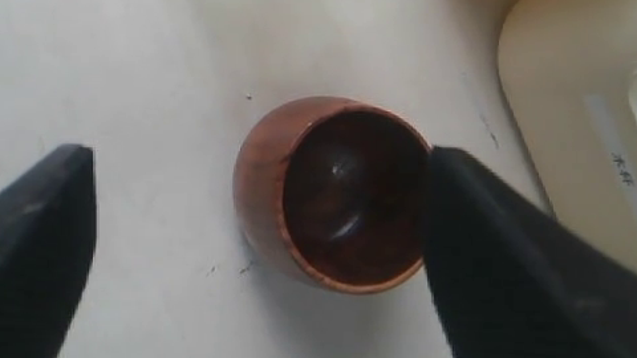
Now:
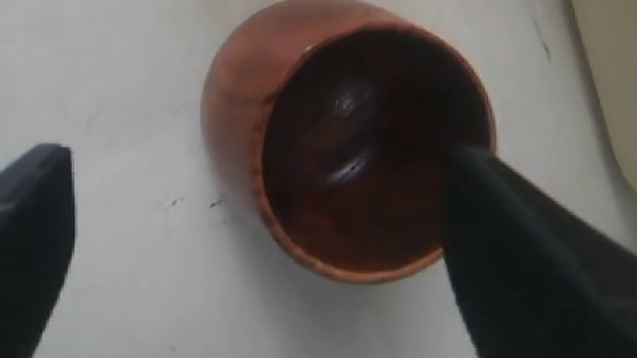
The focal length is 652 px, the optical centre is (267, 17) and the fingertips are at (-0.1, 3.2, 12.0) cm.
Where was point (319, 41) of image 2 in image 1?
[315, 119]
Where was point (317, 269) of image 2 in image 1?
[325, 284]
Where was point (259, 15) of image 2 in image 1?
[272, 111]
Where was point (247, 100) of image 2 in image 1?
[269, 164]
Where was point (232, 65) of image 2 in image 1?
[256, 144]
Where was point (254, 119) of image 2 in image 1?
[275, 175]
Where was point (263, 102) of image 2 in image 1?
[280, 162]
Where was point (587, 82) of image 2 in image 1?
[529, 162]
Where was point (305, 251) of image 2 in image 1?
[317, 270]
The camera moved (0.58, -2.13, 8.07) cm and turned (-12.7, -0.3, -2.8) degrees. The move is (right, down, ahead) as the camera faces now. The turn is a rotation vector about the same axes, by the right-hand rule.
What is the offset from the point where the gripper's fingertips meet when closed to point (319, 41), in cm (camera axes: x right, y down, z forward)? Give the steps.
Same point in image 1: (315, 119)
Lens distortion: small
Corrected for the turn = (315, 119) rotated by (12.7, 0.3, 2.8) degrees = (316, -24)
Shift in y = -24 - 41 = -65 px
Pixels from centre = -24 - 17 = -41 px
Depth = (focal length * move down - pixels from centre * move ahead) / shift = (652 * (-2.13) - (-41) * 8.07) / (-65) = (-1388.76 - (-330.87)) / (-65) = -1057.89 / (-65) = 16.3 cm
Right of the camera = (x - centre x) * depth / focal length = (319 - 267) * 16.3 / 652 = 1.3 cm
Down from the camera = (y - centre y) * depth / focal length = (41 - 17) * 16.3 / 652 = 0.6 cm
Offset = (right, down, depth) - fingertips = (1.3, 0.6, 16.3) - (-0.1, 3.2, 12.0) = (1.4, -2.6, 4.3) cm
Would closing now pinch that exact spot? no
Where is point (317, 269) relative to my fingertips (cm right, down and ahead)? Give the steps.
Same point in image 1: (325, 284)
Lens distortion: small
Corrected for the turn = (325, 284) rotated by (12.7, 0.3, 2.8) degrees = (316, 129)
Shift in y = 129 - 269 = -140 px
Pixels from centre = 129 - 17 = 112 px
Depth = (focal length * move down - pixels from centre * move ahead) / shift = (652 * (-2.13) - 112 * 8.07) / (-140) = (-1388.76 - 903.84) / (-140) = -2292.6 / (-140) = 16.4 cm
Right of the camera = (x - centre x) * depth / focal length = (317 - 267) * 16.4 / 652 = 1.3 cm
Down from the camera = (y - centre y) * depth / focal length = (269 - 17) * 16.4 / 652 = 6.3 cm
Offset = (right, down, depth) - fingertips = (1.3, 6.3, 16.4) - (-0.1, 3.2, 12.0) = (1.4, 3.1, 4.4) cm
Would closing now pinch that exact spot? no
